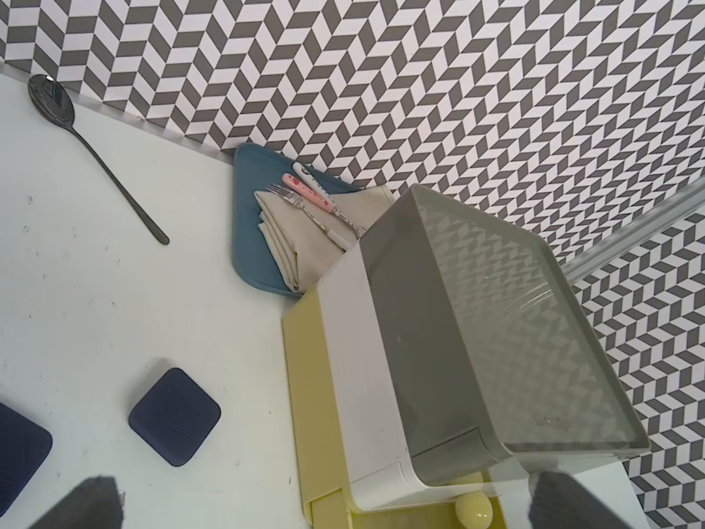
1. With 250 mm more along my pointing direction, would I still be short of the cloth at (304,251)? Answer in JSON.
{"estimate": true}
